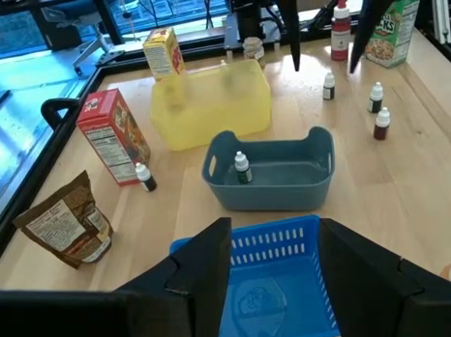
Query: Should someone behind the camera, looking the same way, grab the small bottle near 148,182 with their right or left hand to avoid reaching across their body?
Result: left
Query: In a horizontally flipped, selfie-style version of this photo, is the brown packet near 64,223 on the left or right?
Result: right
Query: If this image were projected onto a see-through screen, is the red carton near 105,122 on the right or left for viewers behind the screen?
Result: right
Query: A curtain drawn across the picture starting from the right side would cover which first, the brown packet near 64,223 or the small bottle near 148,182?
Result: the small bottle
